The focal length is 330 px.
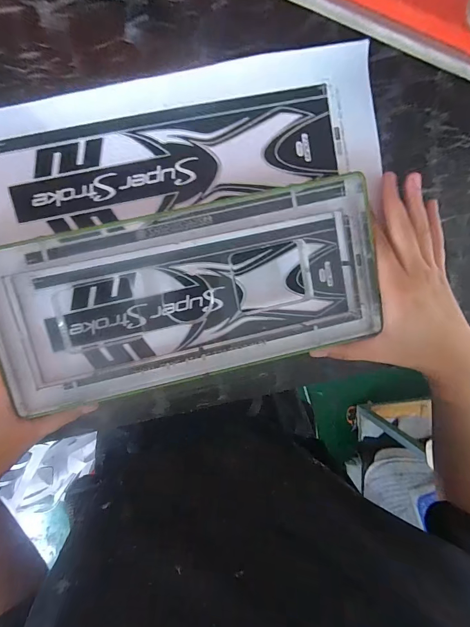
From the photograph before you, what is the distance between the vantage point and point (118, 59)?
251 mm

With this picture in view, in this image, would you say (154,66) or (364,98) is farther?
(364,98)

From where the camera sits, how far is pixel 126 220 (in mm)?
259

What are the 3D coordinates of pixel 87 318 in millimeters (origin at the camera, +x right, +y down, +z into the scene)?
(-127, 5, 265)

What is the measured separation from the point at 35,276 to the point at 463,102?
38.9cm

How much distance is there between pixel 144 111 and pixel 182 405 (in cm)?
24.6

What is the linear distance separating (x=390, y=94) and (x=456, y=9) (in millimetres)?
65

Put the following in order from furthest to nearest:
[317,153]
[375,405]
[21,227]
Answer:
[375,405] → [317,153] → [21,227]

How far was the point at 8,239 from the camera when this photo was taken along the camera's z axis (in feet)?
0.783

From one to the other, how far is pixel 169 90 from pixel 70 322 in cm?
20.0

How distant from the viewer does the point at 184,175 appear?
0.877ft

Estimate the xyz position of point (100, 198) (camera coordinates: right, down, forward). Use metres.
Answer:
(-0.110, -0.092, 0.257)

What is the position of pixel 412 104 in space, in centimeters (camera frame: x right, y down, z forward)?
(14.8, -17.7, 30.0)

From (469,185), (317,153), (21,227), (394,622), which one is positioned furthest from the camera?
(394,622)

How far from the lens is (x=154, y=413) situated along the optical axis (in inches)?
11.21

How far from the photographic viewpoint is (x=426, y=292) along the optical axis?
0.278m

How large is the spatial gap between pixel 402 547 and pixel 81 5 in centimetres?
60.7

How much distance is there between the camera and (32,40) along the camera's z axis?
0.778ft

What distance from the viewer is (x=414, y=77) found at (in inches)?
11.71

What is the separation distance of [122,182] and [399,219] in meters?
0.229

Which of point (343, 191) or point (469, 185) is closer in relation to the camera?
point (343, 191)

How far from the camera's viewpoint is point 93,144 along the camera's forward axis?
249mm

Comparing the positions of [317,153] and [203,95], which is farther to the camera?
[317,153]
